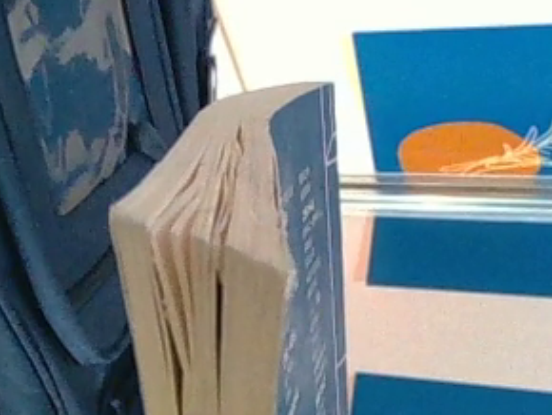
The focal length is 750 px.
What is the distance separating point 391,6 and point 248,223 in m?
0.681

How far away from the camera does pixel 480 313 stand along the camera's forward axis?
2.874 ft

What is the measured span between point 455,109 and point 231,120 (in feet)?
2.511

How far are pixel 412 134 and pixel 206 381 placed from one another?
32.77 inches

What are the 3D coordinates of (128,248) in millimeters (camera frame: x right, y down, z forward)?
(-13, 4, 65)

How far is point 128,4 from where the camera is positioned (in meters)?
0.303

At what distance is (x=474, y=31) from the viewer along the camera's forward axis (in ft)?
2.369

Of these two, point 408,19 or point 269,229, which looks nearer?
point 269,229

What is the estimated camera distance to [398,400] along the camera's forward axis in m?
0.839

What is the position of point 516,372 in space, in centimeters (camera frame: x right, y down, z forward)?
(26.1, 18.0, 83.3)

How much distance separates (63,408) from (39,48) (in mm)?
136

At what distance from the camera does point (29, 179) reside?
0.795ft

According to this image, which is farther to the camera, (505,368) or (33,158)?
(505,368)

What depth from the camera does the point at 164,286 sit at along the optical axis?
0.206ft

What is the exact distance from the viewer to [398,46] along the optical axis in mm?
754

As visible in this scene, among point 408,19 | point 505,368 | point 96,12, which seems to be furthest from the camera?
point 505,368

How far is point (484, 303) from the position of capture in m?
0.881

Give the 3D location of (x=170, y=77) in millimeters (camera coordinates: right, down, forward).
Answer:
(-48, -59, 336)

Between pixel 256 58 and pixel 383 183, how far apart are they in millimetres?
256

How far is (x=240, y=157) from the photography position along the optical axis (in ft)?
0.266

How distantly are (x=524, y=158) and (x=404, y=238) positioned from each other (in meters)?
0.169

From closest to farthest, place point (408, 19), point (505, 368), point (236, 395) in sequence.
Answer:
point (236, 395)
point (408, 19)
point (505, 368)
